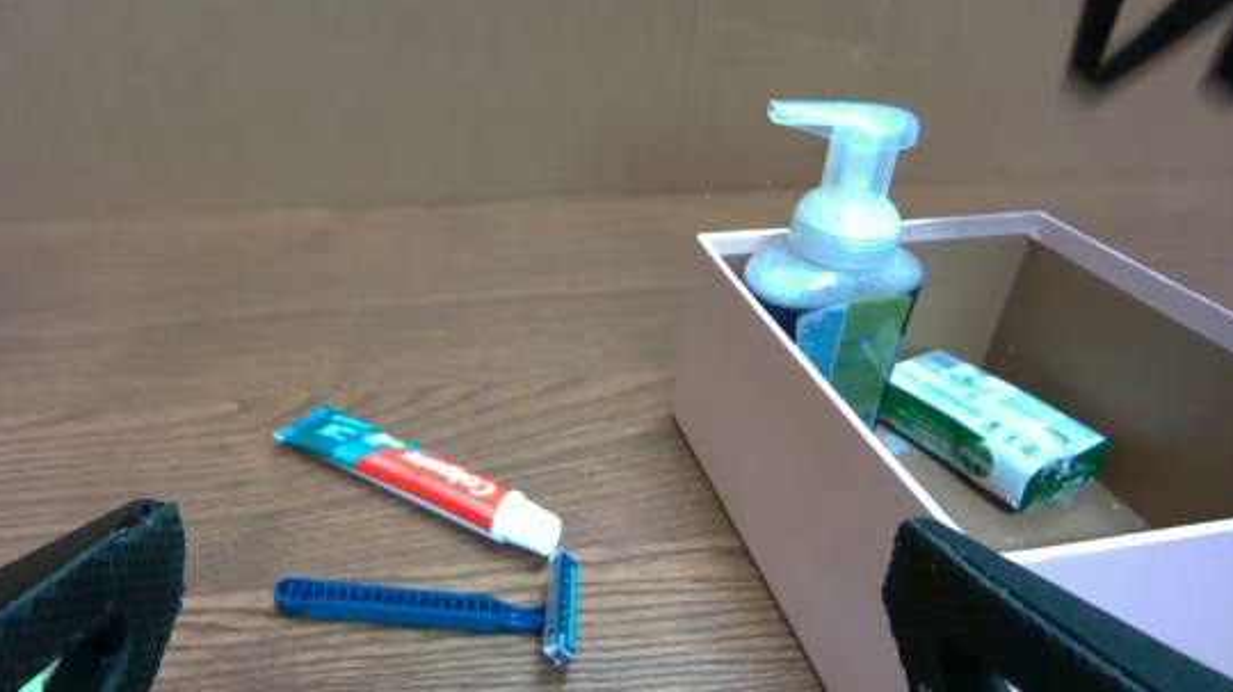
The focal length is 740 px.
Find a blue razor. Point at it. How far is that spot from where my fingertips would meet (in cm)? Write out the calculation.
Where the fingertips would meet: at (524, 545), depth: about 9.5 cm
Blue razor: at (309, 599), depth: about 27.3 cm
Forward = object depth - fingertip depth = 27.3 - 9.5 = 17.8 cm
Right of the fingertips: about -8.2 cm
Down from the fingertips: about 8.4 cm
Distance = sqrt(forward^2 + right^2 + down^2) = sqrt(17.8^2 + (-8.2)^2 + 8.4^2) = 21.3 cm
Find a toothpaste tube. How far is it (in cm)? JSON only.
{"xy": [334, 437], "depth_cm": 34.7}
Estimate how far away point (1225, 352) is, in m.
0.29
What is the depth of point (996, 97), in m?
0.65
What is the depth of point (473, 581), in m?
0.29
